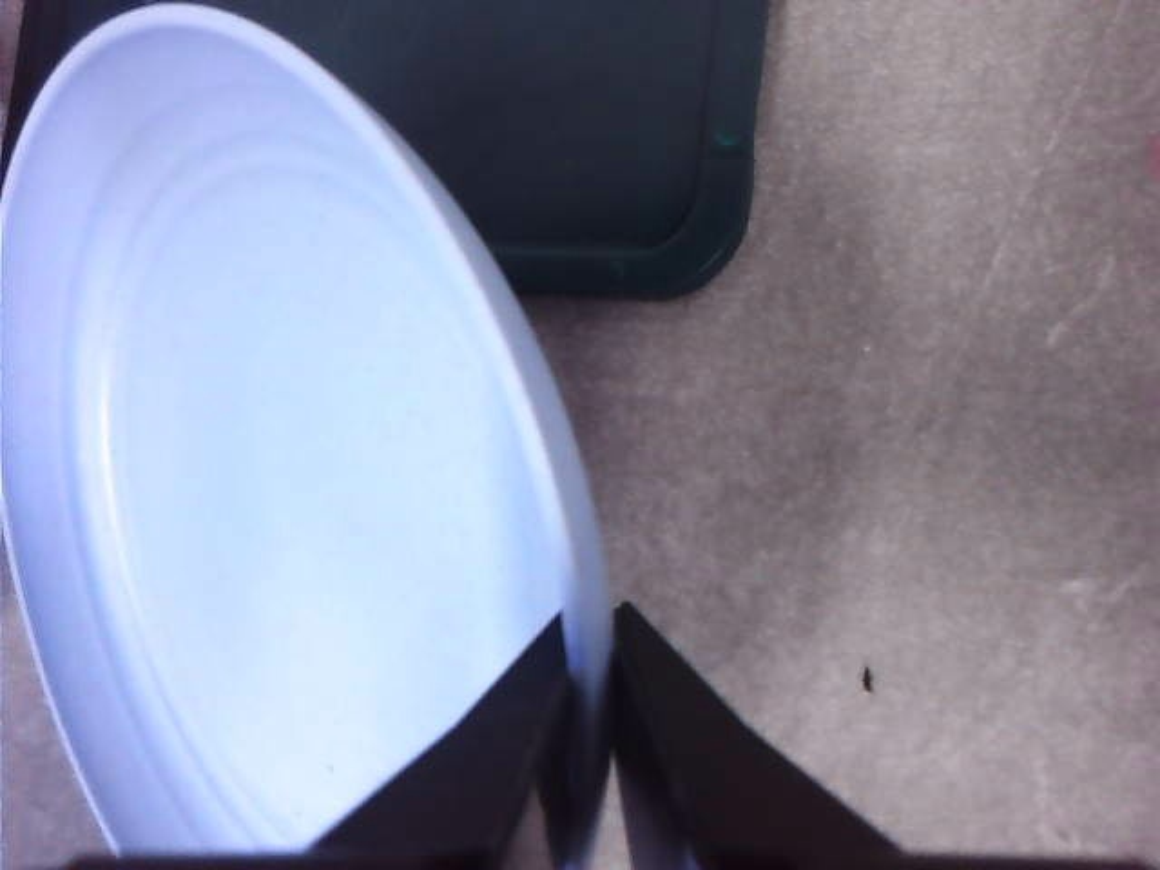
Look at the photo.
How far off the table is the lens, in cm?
The camera is at 20.2 centimeters.

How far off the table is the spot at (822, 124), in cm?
It's 0.0 centimeters up.

